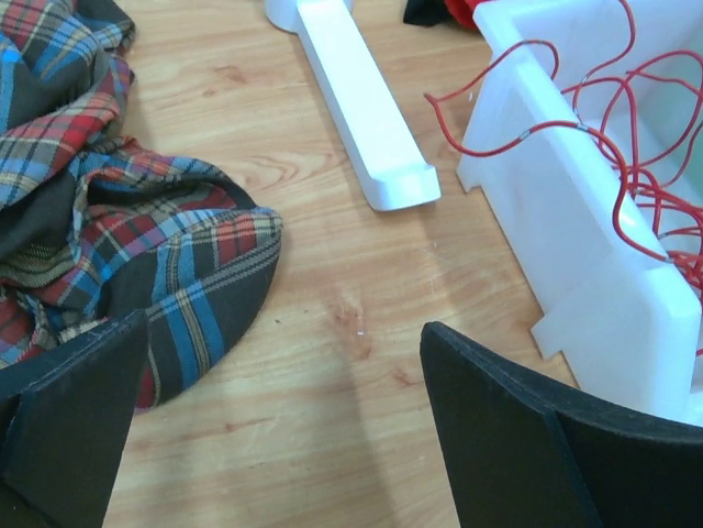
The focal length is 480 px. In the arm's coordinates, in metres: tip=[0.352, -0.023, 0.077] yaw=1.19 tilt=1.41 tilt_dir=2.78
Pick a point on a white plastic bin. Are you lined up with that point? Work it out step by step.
White plastic bin: at (620, 321)
Going straight down, the gripper lands at: (300, 387)
Error right in the picture ≈ 0.105 m
Error up in the picture ≈ 0.003 m
Picture right, in the arm's axes = (cos(yaw), sin(yaw)) = (cos(1.19), sin(1.19)) = (0.372, 0.928)
Picture up, in the arm's axes = (-sin(yaw), cos(yaw)) = (-0.928, 0.372)
Move = error right × picture right + error up × picture up = 0.105 × (0.372, 0.928) + 0.003 × (-0.928, 0.372) = (0.036, 0.099) m
Target = tip + move = (0.352, -0.023) + (0.036, 0.099) = (0.388, 0.076) m
Distance to move = √(0.036² + 0.099²) = 0.105 m
Lined up (within 0.02 m)? 0.105 ≥ 0.02, so no
